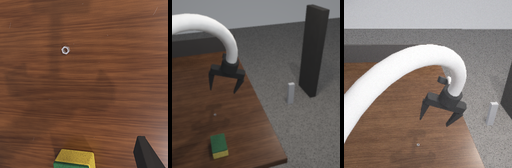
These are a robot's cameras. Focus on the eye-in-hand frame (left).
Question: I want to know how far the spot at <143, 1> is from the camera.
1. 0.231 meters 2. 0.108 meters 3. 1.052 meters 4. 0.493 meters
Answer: 1

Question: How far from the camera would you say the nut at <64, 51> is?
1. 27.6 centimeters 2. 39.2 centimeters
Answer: 1

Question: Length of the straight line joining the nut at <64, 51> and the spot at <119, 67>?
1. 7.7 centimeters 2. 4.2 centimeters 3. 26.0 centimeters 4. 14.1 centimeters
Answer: 1

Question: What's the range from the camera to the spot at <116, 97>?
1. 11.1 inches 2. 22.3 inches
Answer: 1

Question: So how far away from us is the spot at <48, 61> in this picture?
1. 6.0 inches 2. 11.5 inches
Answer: 2

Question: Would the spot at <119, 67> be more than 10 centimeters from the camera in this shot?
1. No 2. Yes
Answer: 2

